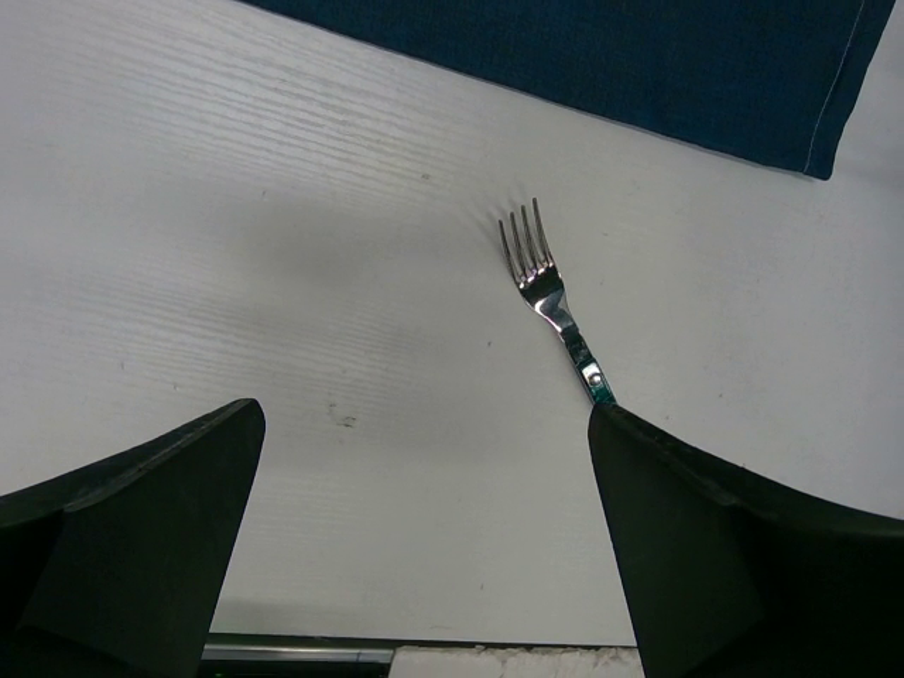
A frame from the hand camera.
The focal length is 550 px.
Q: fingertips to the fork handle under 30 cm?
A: Yes.
